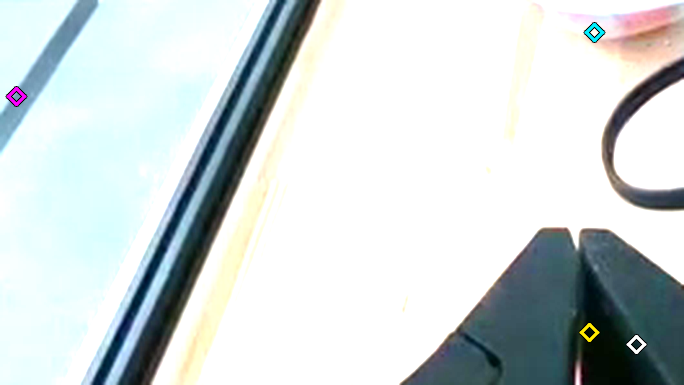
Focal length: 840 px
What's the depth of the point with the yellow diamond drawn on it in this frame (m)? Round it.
Around 0.09 m.
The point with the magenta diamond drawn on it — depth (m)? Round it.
That's 2.07 m.
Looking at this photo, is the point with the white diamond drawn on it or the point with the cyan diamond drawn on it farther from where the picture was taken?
I'd go with the point with the cyan diamond drawn on it.
